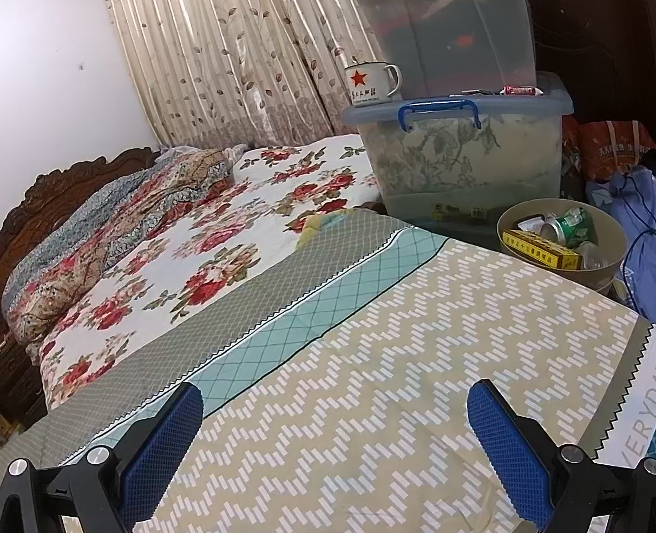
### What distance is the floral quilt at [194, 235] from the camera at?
112.6 centimetres.

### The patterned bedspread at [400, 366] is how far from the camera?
29.8 centimetres.

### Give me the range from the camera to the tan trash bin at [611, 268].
31.8 centimetres.

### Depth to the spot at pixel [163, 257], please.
106.8 centimetres.

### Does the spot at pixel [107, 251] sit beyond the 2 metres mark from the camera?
No.

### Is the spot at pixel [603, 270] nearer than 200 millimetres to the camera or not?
No.

